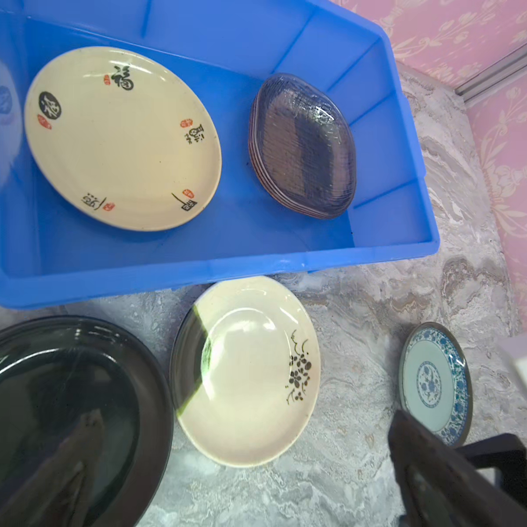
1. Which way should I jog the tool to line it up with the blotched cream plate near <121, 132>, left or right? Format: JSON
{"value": "left"}
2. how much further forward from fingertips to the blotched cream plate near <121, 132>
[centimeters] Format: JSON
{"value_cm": 20.9}
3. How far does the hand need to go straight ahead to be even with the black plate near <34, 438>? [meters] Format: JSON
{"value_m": 0.059}
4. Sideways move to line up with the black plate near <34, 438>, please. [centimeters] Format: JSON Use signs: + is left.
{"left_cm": 13.7}
